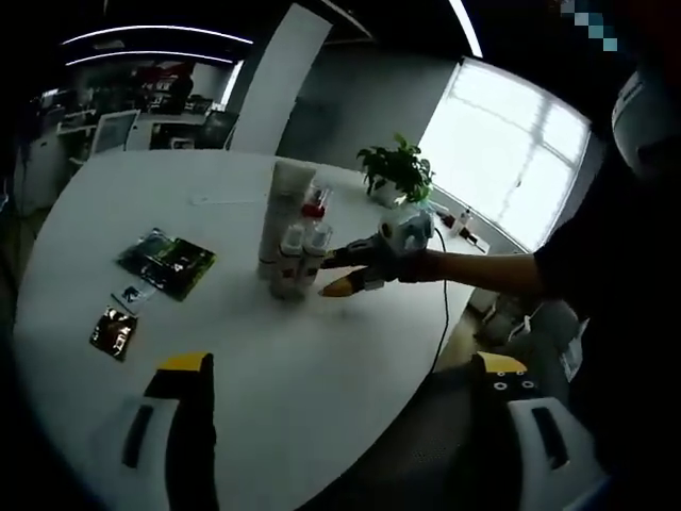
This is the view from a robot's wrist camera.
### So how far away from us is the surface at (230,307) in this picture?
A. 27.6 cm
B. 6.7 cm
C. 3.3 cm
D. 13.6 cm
A. 27.6 cm

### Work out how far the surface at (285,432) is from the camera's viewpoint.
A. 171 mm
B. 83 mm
A. 171 mm

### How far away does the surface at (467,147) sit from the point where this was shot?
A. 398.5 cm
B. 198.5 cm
B. 198.5 cm

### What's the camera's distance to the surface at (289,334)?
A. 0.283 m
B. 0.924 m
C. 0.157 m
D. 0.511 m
A. 0.283 m

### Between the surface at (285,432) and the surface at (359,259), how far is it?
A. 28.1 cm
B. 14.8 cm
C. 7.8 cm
A. 28.1 cm

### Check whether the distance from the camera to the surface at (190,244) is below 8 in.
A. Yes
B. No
B. No

